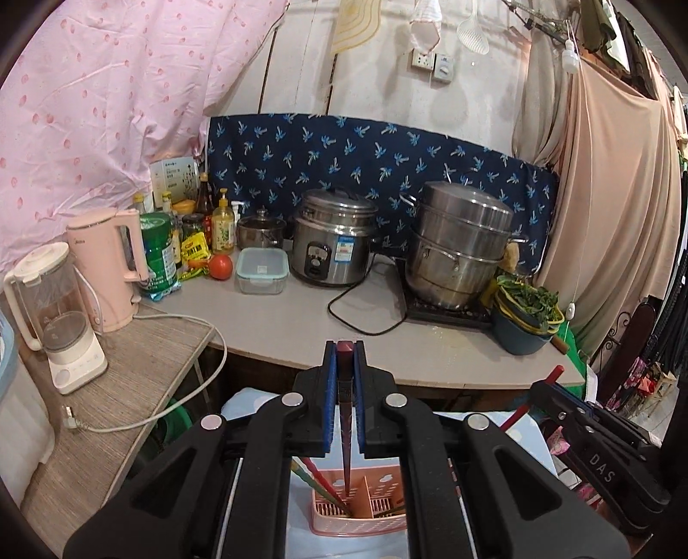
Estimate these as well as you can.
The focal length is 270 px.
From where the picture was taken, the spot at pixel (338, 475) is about 0.24 metres away.
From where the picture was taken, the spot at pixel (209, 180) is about 0.95 metres away.
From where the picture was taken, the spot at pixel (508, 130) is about 0.86 metres away.
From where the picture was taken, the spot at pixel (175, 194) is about 0.78 metres away.
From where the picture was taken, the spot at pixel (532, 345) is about 0.59 metres away.
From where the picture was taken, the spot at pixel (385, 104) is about 0.87 metres away.
